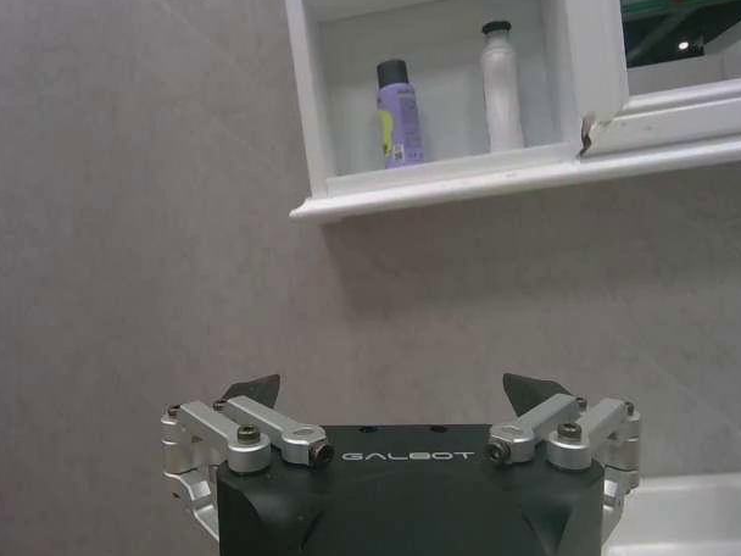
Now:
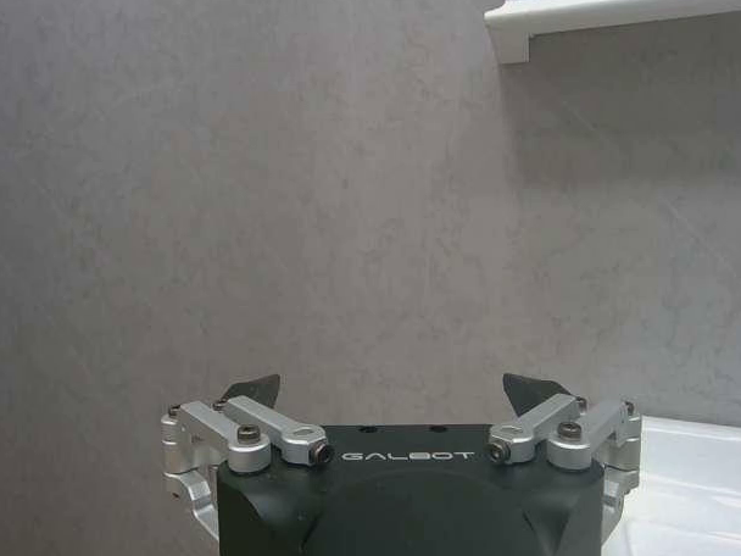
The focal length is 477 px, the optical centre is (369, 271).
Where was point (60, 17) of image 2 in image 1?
out of view
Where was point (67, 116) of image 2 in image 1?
out of view
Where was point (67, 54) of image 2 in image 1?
out of view
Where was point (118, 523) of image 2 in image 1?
out of view
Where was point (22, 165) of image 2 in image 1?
out of view
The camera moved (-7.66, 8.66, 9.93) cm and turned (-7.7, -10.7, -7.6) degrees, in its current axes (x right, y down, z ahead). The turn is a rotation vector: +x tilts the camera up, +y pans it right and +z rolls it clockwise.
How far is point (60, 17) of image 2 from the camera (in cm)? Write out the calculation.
Same point in image 1: out of view, so can't triangulate
Estimated depth: about 74.5 cm
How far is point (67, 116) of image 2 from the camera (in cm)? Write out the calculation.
Same point in image 1: out of view, so can't triangulate
Estimated depth: about 77.8 cm
